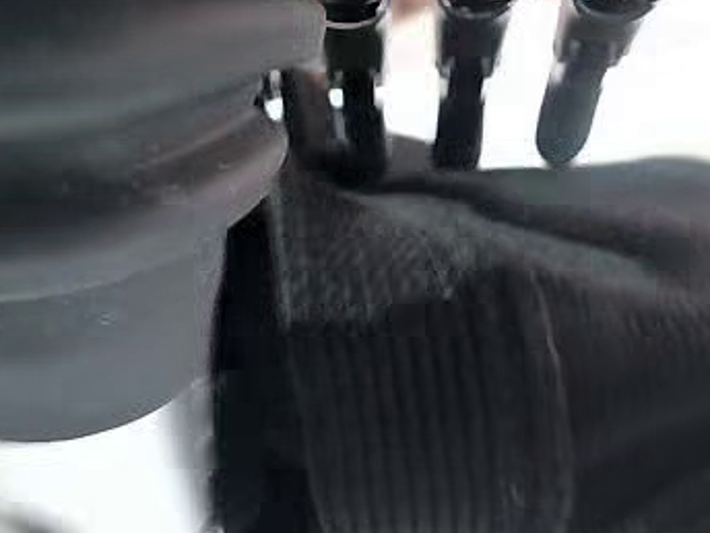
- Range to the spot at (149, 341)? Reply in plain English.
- Approximately 7.0 centimetres.
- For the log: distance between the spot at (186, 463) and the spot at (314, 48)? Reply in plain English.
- Roughly 6.2 centimetres in a straight line.
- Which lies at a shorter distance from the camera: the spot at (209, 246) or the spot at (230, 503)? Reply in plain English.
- The spot at (209, 246) is nearer the lens.
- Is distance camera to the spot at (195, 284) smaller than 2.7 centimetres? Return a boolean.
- false
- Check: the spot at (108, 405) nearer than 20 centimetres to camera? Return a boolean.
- true
